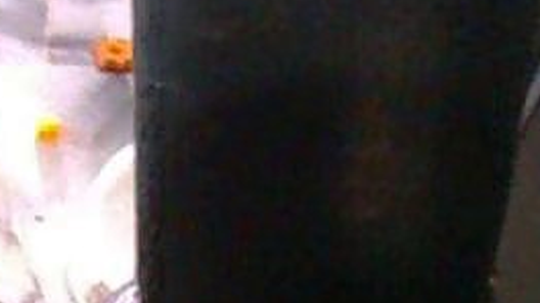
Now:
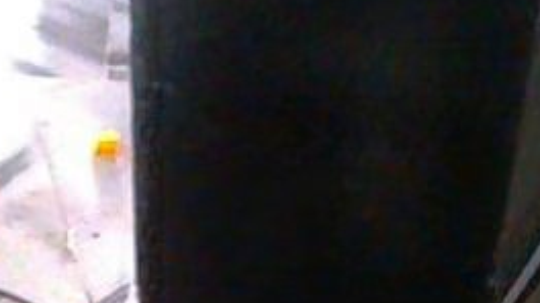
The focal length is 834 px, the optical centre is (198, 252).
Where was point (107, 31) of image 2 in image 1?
[46, 15]
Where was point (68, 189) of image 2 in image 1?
[11, 174]
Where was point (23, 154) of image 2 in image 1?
out of view
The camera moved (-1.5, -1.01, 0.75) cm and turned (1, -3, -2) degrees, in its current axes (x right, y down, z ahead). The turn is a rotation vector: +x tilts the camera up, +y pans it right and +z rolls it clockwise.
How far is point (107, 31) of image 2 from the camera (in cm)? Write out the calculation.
Match in image 1: (46, 15)
Lens distortion: small
With the camera's turn undone = (46, 15) rotated by (-1, 3, 2) degrees = (99, 28)
Disparity in x = 99 - 107 = -8 px, too small to triangulate
Depth by eye: about 149.4 cm
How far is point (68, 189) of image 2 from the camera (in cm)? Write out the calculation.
Match in image 1: (11, 174)
Lens distortion: small
With the camera's turn undone = (11, 174) rotated by (-1, 3, 2) degrees = (59, 184)
Disparity in x = 59 - 68 = -9 px, too small to triangulate
Depth by eye: about 118.1 cm
